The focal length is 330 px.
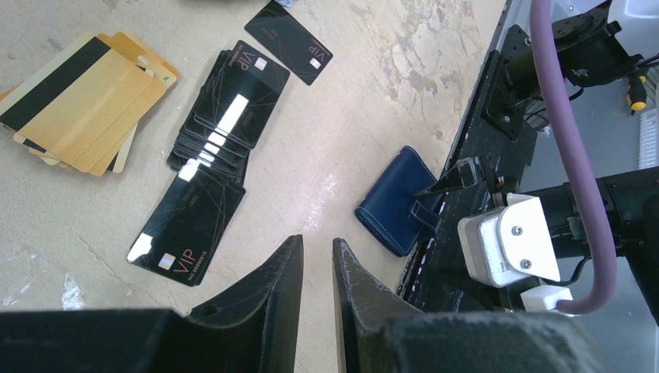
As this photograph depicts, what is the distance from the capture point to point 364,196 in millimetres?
357

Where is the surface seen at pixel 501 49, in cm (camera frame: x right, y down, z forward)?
(25.8, -21.7, 51.3)

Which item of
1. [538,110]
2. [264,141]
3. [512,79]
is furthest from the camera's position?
[538,110]

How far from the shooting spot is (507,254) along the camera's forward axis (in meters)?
0.19

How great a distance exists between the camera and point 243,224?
0.29m

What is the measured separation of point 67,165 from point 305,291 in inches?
8.20

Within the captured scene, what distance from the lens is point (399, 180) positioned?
36.5cm

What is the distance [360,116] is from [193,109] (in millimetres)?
178

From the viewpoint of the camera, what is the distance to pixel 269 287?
88mm

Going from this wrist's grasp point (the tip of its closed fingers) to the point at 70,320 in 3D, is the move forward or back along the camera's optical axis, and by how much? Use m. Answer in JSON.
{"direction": "back", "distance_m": 0.116}

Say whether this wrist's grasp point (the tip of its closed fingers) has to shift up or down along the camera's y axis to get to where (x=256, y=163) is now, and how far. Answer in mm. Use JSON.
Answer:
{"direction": "up", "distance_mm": 48}

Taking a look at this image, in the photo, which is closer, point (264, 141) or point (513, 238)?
point (513, 238)

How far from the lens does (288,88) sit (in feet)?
1.11

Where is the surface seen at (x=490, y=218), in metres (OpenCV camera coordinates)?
(0.091, 0.017, 0.195)

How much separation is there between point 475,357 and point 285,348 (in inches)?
2.74

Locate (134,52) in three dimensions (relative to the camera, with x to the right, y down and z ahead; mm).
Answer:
(-160, -109, 264)

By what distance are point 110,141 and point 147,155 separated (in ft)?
0.11

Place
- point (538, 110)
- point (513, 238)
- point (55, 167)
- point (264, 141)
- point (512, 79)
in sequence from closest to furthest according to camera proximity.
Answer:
point (513, 238)
point (55, 167)
point (264, 141)
point (512, 79)
point (538, 110)

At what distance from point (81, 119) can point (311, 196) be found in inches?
7.51

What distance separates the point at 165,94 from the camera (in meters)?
0.28

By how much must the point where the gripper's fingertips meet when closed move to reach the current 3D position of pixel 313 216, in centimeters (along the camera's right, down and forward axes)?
(-1.3, 0.2, 17.8)

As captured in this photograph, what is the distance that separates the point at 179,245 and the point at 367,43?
30.3 cm

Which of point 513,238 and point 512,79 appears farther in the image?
point 512,79

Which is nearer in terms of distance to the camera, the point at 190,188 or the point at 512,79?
the point at 190,188

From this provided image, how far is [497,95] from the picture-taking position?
47.7 centimetres

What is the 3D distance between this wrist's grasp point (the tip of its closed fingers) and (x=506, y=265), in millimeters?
117

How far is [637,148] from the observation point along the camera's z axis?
66.6cm
